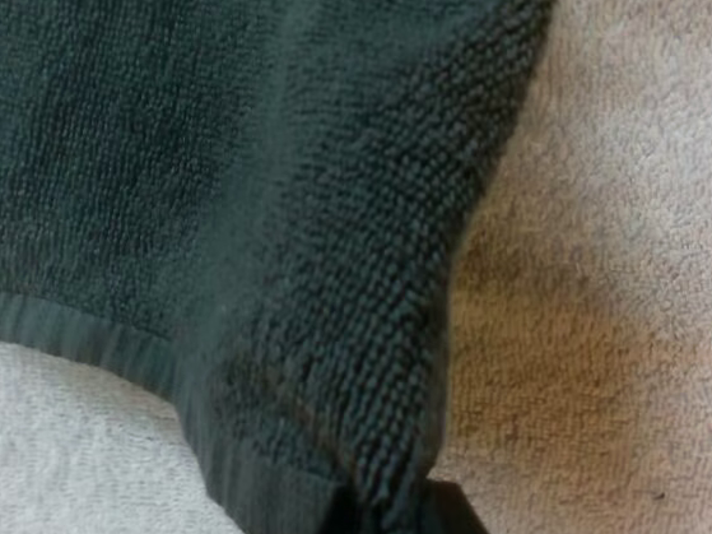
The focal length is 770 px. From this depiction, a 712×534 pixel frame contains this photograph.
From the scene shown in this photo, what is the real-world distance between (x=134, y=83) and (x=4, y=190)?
4.4cm

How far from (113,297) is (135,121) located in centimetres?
4.5

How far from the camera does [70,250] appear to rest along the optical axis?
20.2 centimetres

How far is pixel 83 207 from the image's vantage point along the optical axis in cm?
20.0

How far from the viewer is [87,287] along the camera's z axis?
0.202 meters

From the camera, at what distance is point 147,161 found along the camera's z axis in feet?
0.650

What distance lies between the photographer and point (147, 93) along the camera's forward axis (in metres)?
0.197

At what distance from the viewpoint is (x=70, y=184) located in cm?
20.0

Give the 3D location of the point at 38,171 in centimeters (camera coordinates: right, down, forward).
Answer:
(-8.1, -2.4, 20.0)

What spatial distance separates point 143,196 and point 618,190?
0.390 feet

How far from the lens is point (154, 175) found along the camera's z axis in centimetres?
19.8

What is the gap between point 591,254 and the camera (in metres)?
0.194

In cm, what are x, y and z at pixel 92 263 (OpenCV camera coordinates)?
(-6.8, -0.1, 20.1)

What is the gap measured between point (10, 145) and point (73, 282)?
0.038 metres

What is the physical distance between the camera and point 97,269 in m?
0.201

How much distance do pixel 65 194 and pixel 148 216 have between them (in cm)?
2.2

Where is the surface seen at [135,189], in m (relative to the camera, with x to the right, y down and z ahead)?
(-0.056, -0.020, 0.199)

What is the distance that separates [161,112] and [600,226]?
11.3cm
